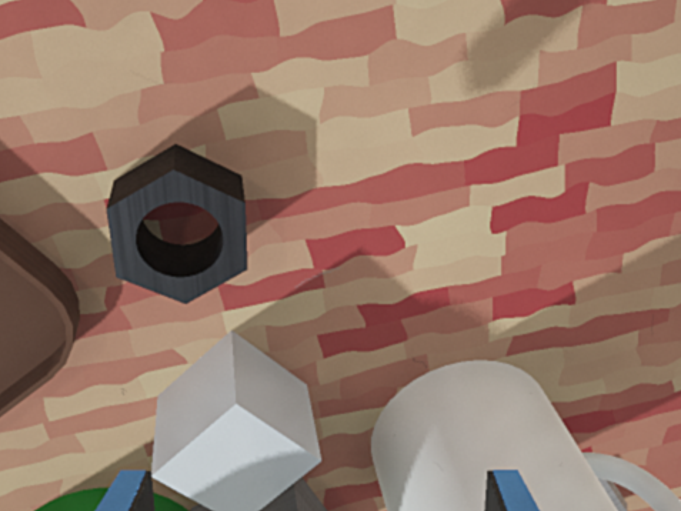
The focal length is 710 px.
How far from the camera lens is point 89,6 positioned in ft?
0.624

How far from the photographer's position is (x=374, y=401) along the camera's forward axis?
277 mm

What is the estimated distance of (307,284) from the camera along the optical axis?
24.5 centimetres

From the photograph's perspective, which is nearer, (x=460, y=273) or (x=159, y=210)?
(x=159, y=210)

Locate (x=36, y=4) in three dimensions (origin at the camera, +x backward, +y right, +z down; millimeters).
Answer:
(-188, -80, -66)

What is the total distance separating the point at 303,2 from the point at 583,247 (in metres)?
0.133

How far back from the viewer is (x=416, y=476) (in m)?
0.245

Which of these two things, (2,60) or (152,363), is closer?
(2,60)

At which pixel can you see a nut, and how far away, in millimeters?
(163,257), 219 millimeters

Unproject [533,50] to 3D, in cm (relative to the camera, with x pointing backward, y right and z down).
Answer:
(-21.7, 5.9, -6.2)

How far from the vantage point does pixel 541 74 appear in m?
0.221

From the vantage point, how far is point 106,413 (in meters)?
0.258

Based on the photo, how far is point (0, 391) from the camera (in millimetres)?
243

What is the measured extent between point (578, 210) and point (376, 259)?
0.240 feet

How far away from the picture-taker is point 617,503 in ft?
1.057

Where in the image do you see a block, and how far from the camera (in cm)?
[234, 430], 22.2 cm

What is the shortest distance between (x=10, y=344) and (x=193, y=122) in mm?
98

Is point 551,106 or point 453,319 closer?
point 551,106

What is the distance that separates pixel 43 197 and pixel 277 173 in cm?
7.1
